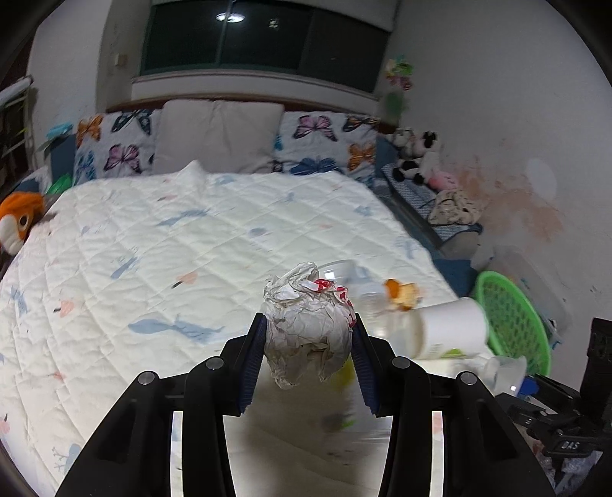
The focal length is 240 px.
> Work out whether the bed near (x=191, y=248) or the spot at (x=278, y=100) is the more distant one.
the spot at (x=278, y=100)
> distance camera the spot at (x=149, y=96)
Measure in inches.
roughly 46.7 in
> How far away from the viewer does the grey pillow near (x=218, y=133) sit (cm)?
roughly 89.0 cm
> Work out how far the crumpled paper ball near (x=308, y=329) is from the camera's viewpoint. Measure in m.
roughly 0.098 m
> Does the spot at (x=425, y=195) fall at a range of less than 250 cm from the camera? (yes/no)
yes
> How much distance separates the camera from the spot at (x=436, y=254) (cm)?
roughly 99.5 cm
